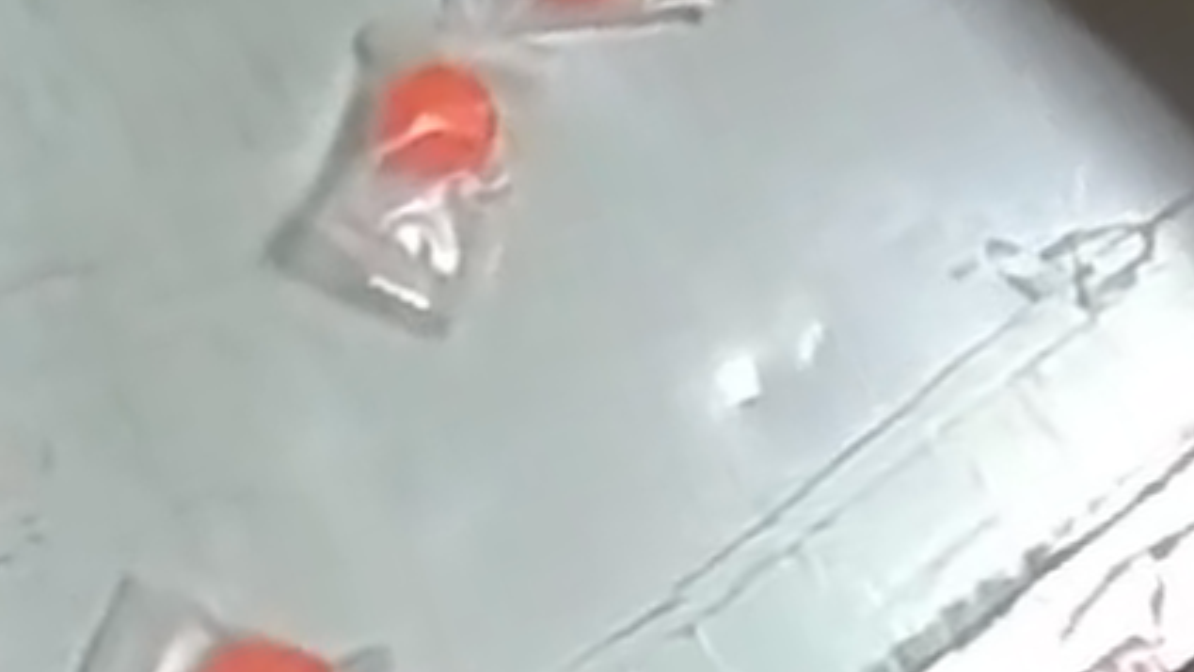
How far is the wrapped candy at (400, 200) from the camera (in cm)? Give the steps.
Opposite edges: (466, 40), (353, 307)
True size ≈ 5.0 cm
Size in the image = sqrt((466 - 353)^2 + (307 - 40)^2) = 290 px
Focal length ≈ 2210 px
Distance from the camera = focal length * true size / size in the image = 2210 * 5.0 / 290 = 38.1 cm
